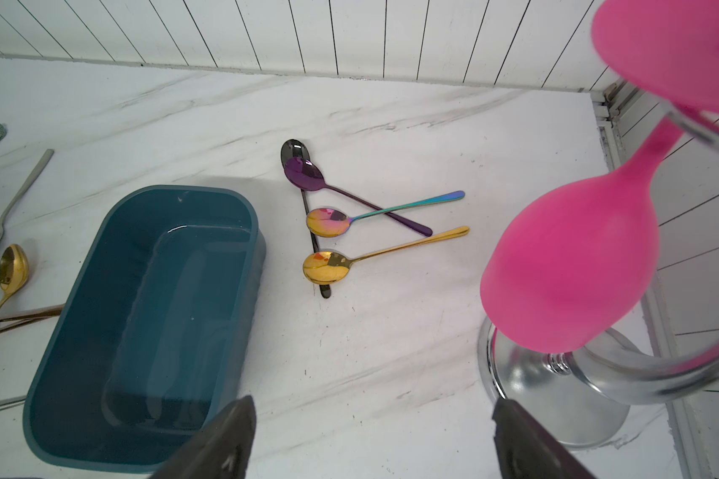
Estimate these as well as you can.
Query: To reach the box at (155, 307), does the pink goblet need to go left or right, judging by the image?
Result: Left.
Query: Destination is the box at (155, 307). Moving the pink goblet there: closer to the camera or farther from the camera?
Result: Farther.
